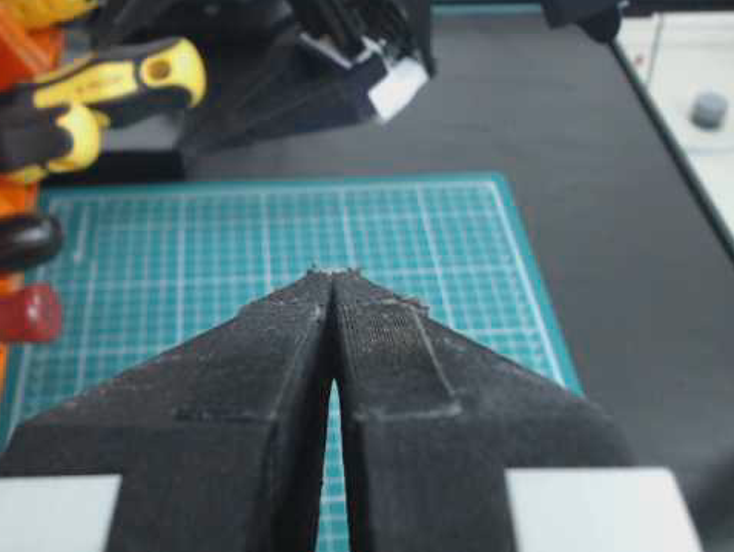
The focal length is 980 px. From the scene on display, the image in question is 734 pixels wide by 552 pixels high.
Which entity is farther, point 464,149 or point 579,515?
point 464,149

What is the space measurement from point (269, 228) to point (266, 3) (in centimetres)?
22.8

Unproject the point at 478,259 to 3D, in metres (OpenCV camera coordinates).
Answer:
(0.064, -0.010, 0.566)

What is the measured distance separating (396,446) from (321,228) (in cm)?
50.5

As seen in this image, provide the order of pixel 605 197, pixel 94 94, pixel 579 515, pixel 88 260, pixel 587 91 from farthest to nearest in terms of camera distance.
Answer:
pixel 587 91 → pixel 605 197 → pixel 88 260 → pixel 94 94 → pixel 579 515

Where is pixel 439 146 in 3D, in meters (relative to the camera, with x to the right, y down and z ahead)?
(0.048, -0.085, 0.644)

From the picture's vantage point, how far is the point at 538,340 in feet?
1.715

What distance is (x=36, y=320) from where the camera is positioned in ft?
0.945

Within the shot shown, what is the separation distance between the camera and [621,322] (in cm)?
54.0

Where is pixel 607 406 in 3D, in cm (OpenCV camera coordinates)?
(12.1, 6.6, 49.6)

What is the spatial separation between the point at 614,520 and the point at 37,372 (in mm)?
457

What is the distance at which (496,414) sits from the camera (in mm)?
78

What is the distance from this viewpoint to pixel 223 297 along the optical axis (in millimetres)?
530

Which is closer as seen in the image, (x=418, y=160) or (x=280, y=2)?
(x=418, y=160)

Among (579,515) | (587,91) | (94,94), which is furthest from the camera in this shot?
(587,91)

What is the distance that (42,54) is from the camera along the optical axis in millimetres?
422

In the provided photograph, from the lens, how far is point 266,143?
2.079 ft

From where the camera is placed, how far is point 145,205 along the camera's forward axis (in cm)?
58.2

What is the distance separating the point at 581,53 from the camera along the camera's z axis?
740 mm

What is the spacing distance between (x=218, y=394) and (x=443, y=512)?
26 mm

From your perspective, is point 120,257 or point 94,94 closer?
point 94,94

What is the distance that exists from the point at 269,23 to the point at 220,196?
17.5 cm

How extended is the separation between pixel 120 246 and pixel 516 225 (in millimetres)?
234
